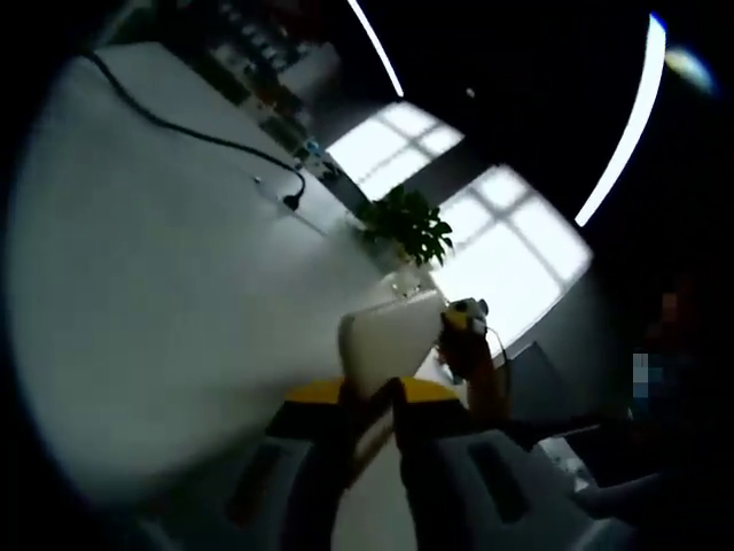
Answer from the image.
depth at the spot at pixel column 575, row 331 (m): 1.92
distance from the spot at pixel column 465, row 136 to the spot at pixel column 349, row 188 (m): 1.92
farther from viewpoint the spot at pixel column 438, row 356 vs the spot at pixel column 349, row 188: spot at pixel column 349, row 188
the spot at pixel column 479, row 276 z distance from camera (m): 2.50
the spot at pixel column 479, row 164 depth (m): 2.80
